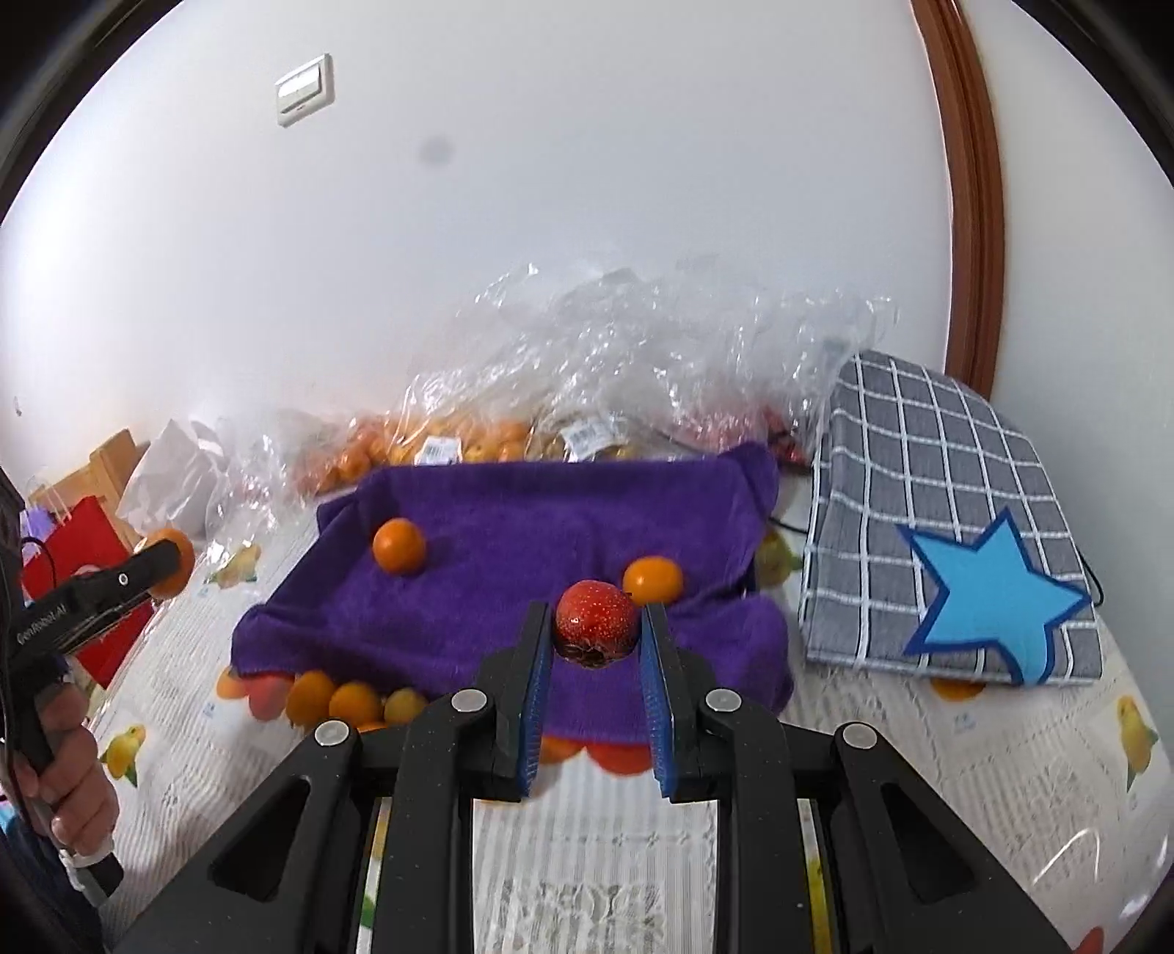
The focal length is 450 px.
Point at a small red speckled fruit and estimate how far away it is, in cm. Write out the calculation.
Location: (595, 622)
Edge pixels: (592, 667), (599, 581)
Size in pixels = √((599 − 592)² + (667 − 581)²) = 86 px
True size ≈ 2.2 cm
Depth = focal length × true size ÷ size in pixels = 450 × 2.2 ÷ 86 = 11.5 cm
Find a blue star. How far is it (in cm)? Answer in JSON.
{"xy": [954, 544], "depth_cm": 24.3}
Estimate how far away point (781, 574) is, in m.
0.290
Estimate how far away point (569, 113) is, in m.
0.351
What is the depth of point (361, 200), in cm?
40.2
